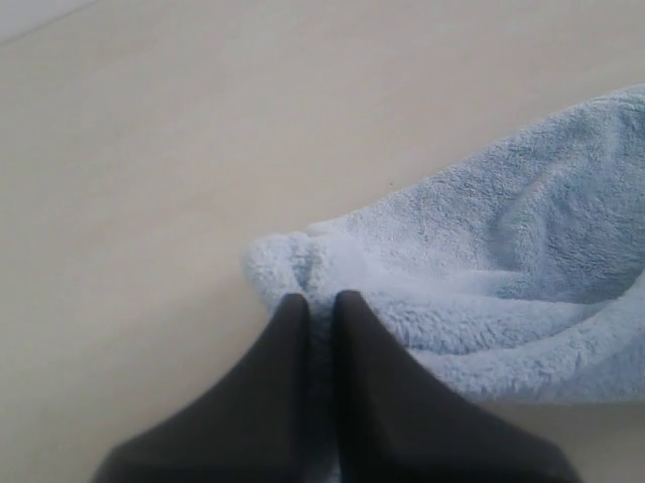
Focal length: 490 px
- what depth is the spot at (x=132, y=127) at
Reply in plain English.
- The spot at (x=132, y=127) is at a depth of 0.469 metres.
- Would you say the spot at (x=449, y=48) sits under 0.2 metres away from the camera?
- no
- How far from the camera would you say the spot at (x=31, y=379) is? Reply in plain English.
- In this image, the depth of the spot at (x=31, y=379) is roughly 0.376 metres.
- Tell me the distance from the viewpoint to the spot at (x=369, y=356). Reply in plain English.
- The spot at (x=369, y=356) lies at roughly 0.085 metres from the camera.
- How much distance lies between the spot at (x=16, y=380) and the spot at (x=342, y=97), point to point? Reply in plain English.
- A string stretched from the spot at (x=16, y=380) to the spot at (x=342, y=97) would measure 0.341 metres.
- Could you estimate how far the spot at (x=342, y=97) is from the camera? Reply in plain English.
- The estimated depth of the spot at (x=342, y=97) from the camera is 0.430 metres.
